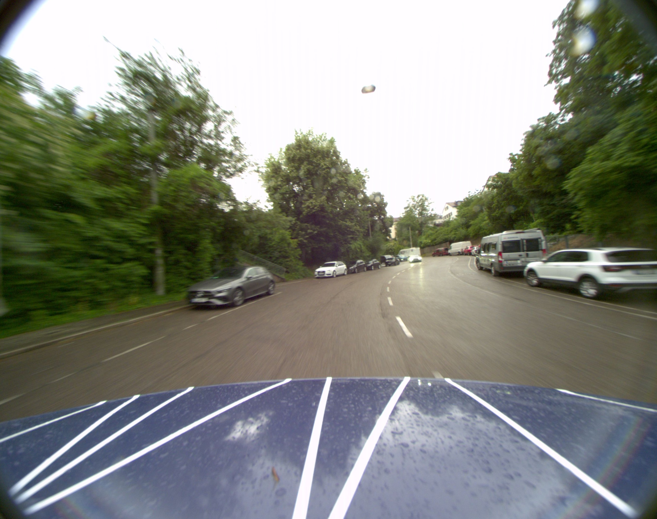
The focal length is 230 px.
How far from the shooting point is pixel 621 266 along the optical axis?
655 cm

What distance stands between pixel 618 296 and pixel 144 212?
1672cm

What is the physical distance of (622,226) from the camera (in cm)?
868

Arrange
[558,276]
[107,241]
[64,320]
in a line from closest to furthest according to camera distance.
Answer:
[64,320] → [107,241] → [558,276]

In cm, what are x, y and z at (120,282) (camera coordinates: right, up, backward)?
(-756, -73, -834)

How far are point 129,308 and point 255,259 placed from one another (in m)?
14.7

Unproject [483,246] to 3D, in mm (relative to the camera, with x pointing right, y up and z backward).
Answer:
(10680, 1067, -16053)

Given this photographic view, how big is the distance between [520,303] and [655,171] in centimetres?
640

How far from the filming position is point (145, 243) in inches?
357

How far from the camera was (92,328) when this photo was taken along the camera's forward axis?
20.9ft

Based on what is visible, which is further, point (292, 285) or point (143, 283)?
point (292, 285)

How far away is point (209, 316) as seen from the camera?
7.41m

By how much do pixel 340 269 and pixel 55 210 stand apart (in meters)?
17.3

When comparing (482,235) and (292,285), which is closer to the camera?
(292,285)

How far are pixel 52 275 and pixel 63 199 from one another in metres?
2.86

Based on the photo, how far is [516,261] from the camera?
1212 centimetres

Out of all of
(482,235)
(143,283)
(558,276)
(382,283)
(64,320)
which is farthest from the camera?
(482,235)

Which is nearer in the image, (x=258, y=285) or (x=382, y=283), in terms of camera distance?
(x=258, y=285)

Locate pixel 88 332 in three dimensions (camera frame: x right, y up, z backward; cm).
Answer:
(-608, -178, -582)

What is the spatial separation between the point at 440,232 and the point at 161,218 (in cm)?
6588

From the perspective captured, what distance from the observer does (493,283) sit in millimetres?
11693

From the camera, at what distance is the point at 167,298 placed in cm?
1019

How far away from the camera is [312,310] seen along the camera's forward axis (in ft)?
25.6
